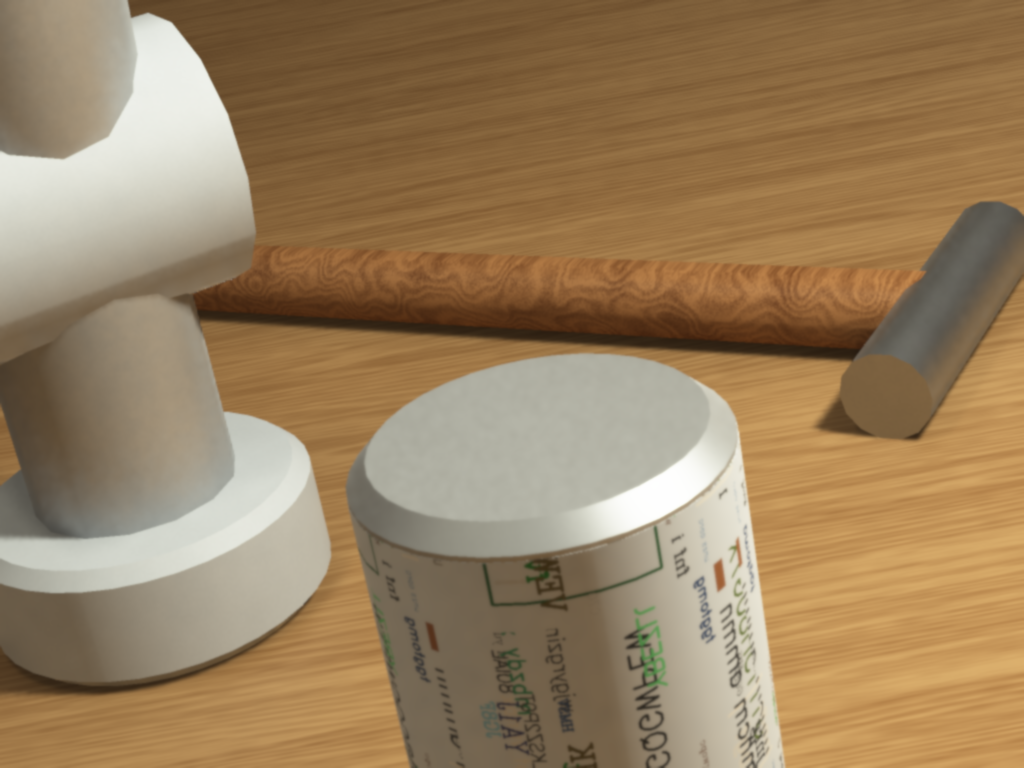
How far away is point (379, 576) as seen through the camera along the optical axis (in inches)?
12.74

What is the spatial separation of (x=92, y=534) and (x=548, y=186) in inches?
12.90

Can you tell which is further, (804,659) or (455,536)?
(804,659)

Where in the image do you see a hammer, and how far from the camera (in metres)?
[683, 303], 0.626 metres

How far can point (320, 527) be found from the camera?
541 mm

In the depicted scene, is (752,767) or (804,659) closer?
(752,767)

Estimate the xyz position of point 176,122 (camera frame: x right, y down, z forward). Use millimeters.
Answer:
(-80, -63, 480)

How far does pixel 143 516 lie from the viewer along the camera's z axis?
1.681 ft

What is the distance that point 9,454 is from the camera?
65.4 cm

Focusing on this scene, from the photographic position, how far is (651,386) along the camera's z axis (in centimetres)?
34.0

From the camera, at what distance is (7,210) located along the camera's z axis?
463 mm

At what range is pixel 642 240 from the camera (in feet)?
2.385

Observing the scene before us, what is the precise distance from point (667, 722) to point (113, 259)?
21.6cm

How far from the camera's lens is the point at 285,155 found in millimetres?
889

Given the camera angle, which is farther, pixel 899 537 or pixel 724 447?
pixel 899 537

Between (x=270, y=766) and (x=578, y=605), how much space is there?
0.185 metres

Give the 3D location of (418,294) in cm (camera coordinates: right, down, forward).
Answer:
(-3.1, -3.0, 67.4)

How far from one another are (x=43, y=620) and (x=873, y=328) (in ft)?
0.839
